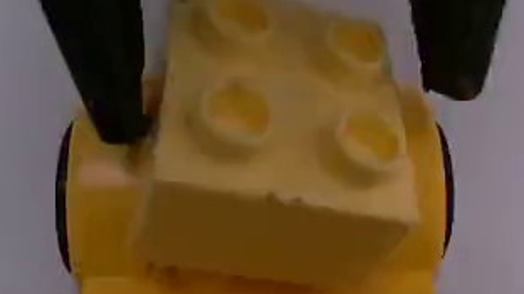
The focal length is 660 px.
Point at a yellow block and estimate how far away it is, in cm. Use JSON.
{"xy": [282, 178], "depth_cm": 7.8}
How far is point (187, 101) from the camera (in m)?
0.08
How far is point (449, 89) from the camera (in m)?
0.09
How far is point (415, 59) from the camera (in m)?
0.15
